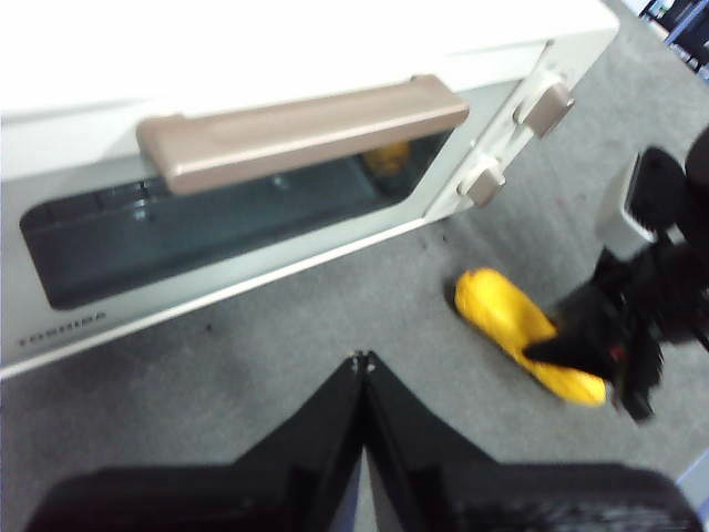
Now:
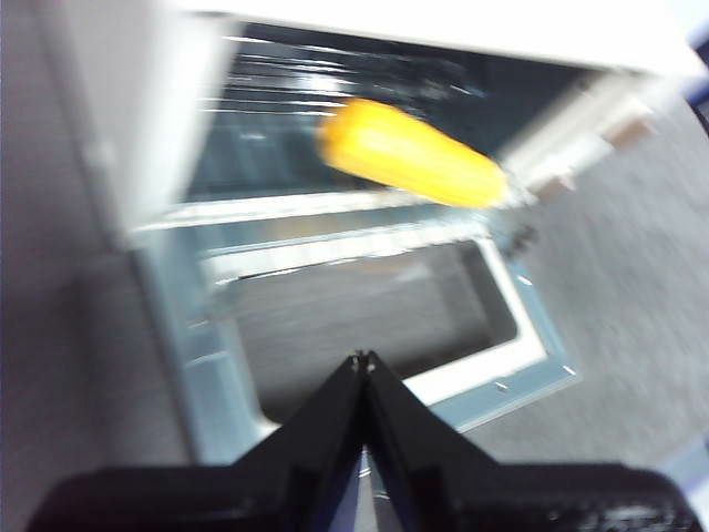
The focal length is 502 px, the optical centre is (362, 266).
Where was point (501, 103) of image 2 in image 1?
hidden
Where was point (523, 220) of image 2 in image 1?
[477, 225]
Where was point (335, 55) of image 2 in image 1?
hidden
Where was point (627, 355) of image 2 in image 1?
hidden
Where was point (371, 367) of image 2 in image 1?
on the gripper
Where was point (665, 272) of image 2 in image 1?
hidden
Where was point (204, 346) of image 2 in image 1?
hidden
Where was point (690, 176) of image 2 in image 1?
[673, 125]
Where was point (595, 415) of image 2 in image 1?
[595, 428]
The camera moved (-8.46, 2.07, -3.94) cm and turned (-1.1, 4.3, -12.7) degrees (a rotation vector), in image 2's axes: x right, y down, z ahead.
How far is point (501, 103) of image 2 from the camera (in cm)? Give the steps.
In image 1: hidden, so can't triangulate
Estimated depth ~ 39.4 cm
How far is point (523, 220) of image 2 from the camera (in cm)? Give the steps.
In image 1: (477, 225)
Lens distortion: small
Without the rotation = (477, 225) rotated by (1.1, -4.3, 12.7) degrees = (445, 238)
Shift in x = 445 - 523 = -78 px
Pixels from centre = 445 - 362 = 83 px
Depth = (focal length * move right - pixels from centre * move ahead) / shift = (502 * (-8.46) - 83 * (-3.94)) / (-78) = (-4246.92 - (-327.02)) / (-78) = -3919.9 / (-78) = 50.3 cm
